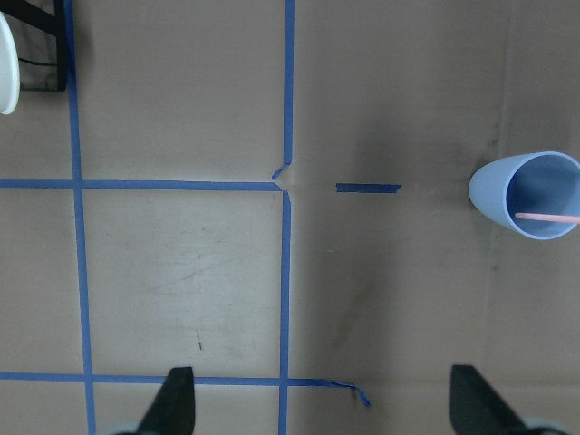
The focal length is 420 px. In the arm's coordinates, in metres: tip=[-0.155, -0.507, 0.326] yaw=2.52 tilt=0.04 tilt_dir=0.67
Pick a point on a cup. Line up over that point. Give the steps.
Cup: at (526, 195)
Where the gripper would land: (306, 228)
Error right in the picture ≈ 0.241 m
Error up in the picture ≈ 0.038 m
Picture right, in the arm's axes = (cos(yaw), sin(yaw)) = (cos(2.52), sin(2.52)) = (-0.813, 0.582)
Picture up, in the arm's axes = (-sin(yaw), cos(yaw)) = (-0.582, -0.813)
Move = error right × picture right + error up × picture up = 0.241 × (-0.813, 0.582) + 0.038 × (-0.582, -0.813) = (-0.218, 0.109) m
New position = tip + move = (-0.155, -0.507) + (-0.218, 0.109) = (-0.373, -0.398) m
Distance to move = √((-0.218)² + 0.109²) = 0.244 m
Lined up already (within 0.02 m)? 0.244 ≥ 0.02, so no
